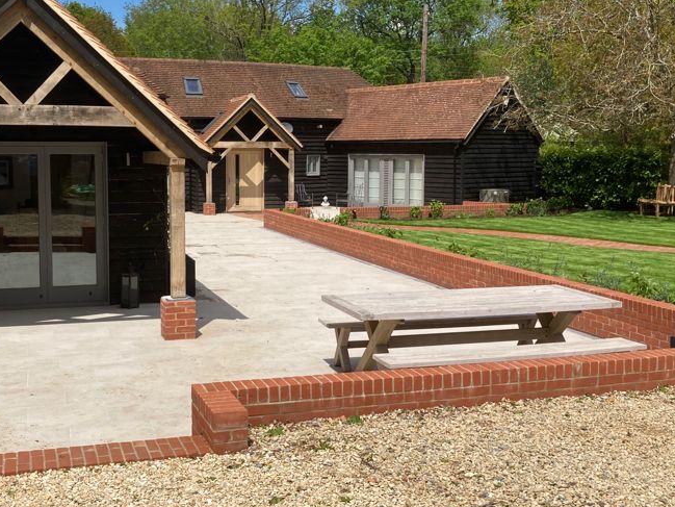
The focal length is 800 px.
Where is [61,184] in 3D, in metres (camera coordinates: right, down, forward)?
(-3.98, -0.99, 11.24)

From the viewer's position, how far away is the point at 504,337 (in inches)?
355

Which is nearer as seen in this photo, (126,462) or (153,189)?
(126,462)

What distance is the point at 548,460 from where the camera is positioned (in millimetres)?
5926

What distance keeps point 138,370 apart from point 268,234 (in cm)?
1397

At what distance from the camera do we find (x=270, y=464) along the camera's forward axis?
566 cm

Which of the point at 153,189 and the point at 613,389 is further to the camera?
the point at 153,189

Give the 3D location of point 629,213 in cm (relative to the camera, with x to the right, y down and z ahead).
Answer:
(1021, -141, 2883)

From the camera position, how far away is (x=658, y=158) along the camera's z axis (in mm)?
29074

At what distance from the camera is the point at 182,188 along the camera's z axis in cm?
1034

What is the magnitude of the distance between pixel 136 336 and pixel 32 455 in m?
4.45

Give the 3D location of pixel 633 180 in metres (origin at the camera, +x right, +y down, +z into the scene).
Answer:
(10.70, -2.66, 29.72)

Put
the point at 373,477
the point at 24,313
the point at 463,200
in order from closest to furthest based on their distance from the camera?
the point at 373,477 < the point at 24,313 < the point at 463,200

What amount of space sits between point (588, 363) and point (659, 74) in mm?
22793

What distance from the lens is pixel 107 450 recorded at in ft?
18.9

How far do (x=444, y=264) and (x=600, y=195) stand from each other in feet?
60.3

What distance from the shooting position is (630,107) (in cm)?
2744

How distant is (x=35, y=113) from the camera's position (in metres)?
9.07

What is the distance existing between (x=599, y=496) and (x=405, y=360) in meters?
2.45

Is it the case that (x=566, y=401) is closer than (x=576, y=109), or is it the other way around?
(x=566, y=401)

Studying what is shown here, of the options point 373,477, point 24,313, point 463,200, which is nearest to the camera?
point 373,477

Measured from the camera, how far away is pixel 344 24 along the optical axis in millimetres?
67632

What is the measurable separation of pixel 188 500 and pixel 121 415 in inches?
87.1
